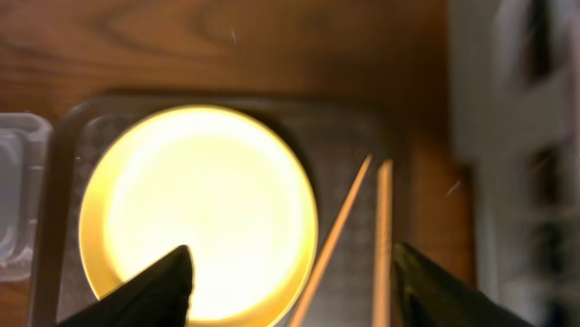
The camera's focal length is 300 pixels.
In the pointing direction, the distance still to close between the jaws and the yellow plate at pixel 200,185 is 14.3 centimeters.
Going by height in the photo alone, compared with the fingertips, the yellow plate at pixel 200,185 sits higher.
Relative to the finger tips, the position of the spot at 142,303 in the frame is lower.
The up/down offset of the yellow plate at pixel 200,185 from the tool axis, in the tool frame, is 4.9 centimeters down.
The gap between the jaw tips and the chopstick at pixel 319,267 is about 15.4 centimeters.
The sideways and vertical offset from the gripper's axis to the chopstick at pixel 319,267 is 2.5 centimeters right and 10.5 centimeters down.
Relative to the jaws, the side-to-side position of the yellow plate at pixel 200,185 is 7.3 centimeters left.
